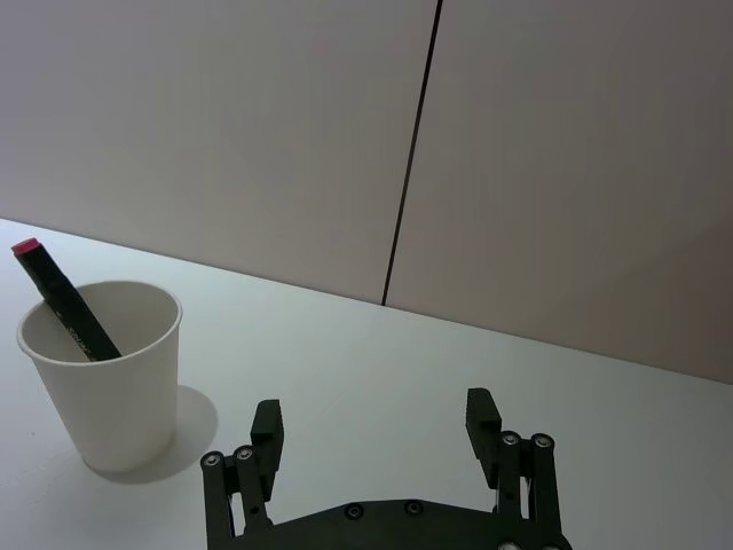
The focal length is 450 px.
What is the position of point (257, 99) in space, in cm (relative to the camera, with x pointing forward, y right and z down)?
(50.7, -12.6, -19.9)

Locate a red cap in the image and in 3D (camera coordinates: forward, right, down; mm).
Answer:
[26,246], at (289, -222, -18)

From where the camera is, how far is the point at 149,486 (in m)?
0.352

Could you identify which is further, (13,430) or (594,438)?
(594,438)

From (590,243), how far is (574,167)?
0.313 ft

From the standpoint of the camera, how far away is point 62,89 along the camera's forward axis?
53.5 cm

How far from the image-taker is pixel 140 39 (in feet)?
1.618

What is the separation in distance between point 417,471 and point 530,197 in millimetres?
318

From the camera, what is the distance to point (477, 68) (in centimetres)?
45.5

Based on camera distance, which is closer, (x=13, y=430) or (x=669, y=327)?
(x=13, y=430)

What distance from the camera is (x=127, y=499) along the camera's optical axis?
34.0cm

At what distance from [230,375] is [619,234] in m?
0.458

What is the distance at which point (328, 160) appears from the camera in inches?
20.81

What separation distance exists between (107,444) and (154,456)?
4.7cm

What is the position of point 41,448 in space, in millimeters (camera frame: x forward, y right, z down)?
(359, -263, 140)

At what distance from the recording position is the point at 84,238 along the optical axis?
0.629m

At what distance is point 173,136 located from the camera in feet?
1.785
